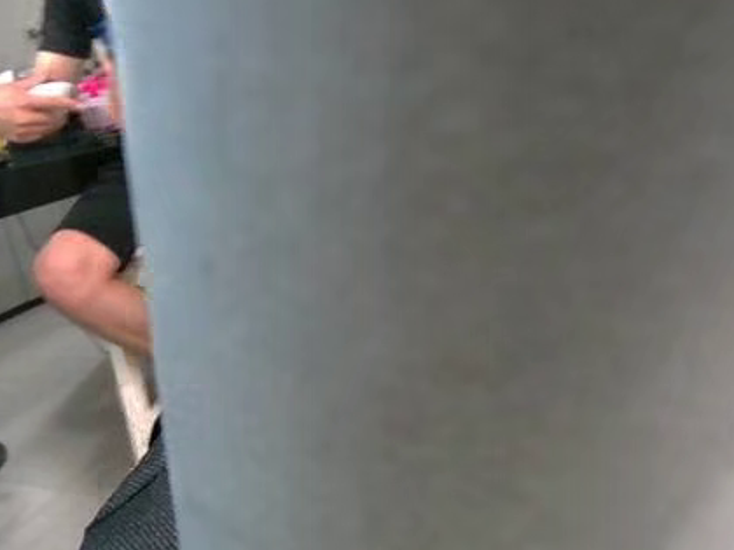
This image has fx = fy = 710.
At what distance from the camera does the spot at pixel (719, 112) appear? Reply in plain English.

1.8 in, roughly.

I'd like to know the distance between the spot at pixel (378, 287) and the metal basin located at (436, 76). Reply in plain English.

There isn't a metal basin in this view.

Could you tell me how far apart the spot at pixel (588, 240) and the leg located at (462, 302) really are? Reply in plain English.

Estimated: 0.4 in.

